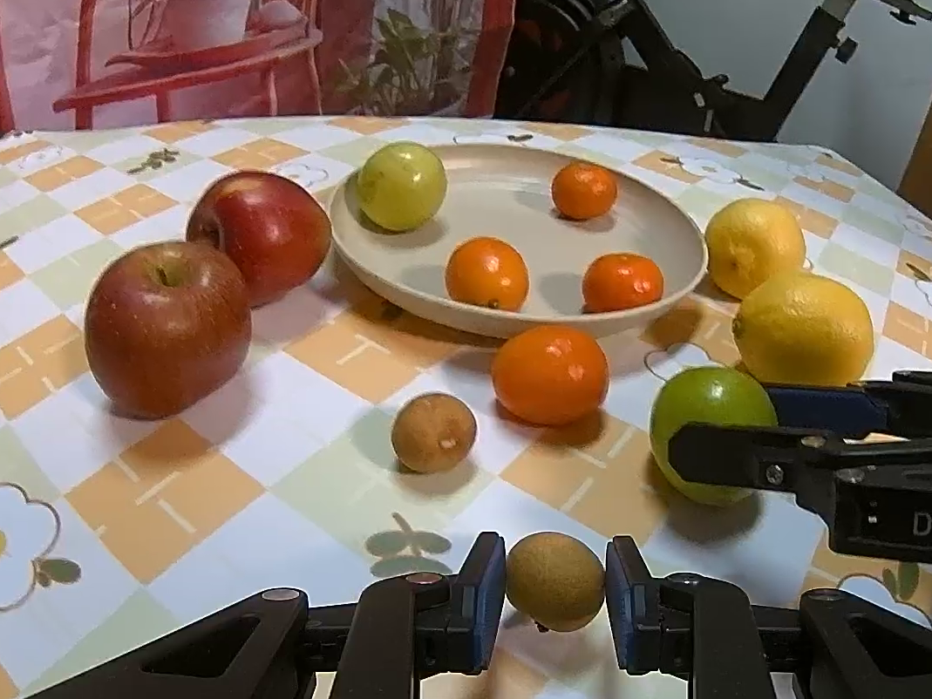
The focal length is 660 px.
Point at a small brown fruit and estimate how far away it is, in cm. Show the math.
Location: (435, 430)
Opposite edges: (391, 433), (476, 433)
Span in the image = 476 - 391 = 85 px
Physical span ≈ 2.8 cm
Depth = focal length * physical span / span in the image = 660 * 2.8 / 85 = 21.7 cm
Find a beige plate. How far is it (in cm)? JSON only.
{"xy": [499, 186], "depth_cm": 39.6}
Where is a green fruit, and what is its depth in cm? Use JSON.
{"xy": [401, 186], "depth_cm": 31.6}
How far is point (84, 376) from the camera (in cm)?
22.6
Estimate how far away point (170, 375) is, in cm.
19.6
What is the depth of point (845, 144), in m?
1.37
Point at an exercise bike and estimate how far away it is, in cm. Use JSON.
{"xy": [575, 4], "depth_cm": 123.8}
